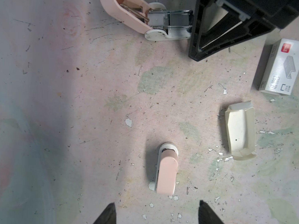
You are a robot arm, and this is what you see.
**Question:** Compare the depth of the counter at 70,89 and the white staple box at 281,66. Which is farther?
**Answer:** The counter is the more distant one.

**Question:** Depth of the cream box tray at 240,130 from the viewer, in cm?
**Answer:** The cream box tray at 240,130 sits about 17.8 centimeters away.

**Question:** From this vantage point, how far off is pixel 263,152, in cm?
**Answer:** About 18.7 centimeters.

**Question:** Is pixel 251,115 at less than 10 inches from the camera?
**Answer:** Yes.

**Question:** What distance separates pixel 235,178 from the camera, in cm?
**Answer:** Approximately 19.4 centimeters.

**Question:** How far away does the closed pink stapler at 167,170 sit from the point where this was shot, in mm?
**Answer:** Roughly 172 millimeters from the viewpoint.

